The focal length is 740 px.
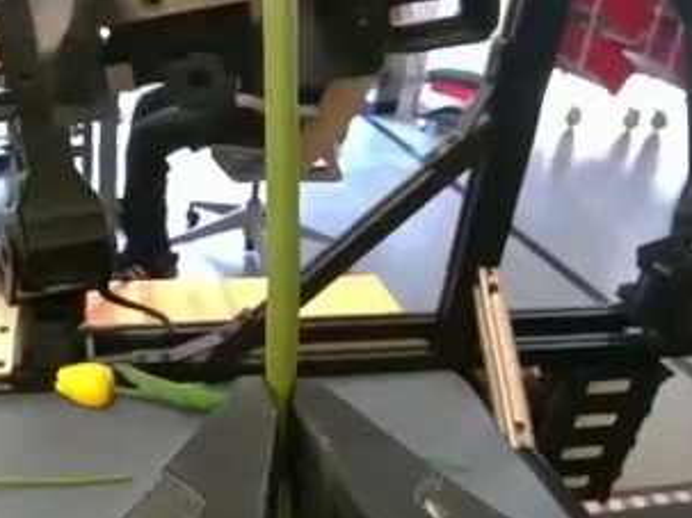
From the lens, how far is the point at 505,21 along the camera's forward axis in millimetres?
594

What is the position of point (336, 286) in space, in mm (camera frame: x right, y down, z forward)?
(-13, 30, 818)

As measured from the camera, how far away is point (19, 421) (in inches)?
20.97

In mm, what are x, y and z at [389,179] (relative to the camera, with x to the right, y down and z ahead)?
(197, -396, 3808)

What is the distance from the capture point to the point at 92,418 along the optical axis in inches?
21.74

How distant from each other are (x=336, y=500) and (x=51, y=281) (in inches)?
20.38

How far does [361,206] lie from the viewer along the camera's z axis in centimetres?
341.5

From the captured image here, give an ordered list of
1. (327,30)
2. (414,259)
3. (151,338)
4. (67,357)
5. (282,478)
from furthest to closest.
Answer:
1. (414,259)
2. (151,338)
3. (67,357)
4. (327,30)
5. (282,478)

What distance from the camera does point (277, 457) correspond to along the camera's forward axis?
0.081 m

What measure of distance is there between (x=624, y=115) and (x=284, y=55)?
5.776m

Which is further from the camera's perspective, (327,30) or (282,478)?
(327,30)

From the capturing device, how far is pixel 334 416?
9.1 cm

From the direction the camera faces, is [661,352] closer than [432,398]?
No

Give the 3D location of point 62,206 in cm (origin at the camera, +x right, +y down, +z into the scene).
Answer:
(-20.9, -3.9, 52.3)

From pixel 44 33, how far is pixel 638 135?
5.312m

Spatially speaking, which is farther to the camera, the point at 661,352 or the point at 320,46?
the point at 661,352

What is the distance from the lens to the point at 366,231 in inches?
24.27

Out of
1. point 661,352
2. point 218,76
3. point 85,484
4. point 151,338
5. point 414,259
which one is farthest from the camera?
point 414,259

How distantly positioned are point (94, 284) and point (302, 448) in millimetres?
514

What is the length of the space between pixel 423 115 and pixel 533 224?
1539 millimetres

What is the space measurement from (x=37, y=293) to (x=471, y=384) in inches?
15.39

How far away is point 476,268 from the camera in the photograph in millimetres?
672

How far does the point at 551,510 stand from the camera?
22.24 inches
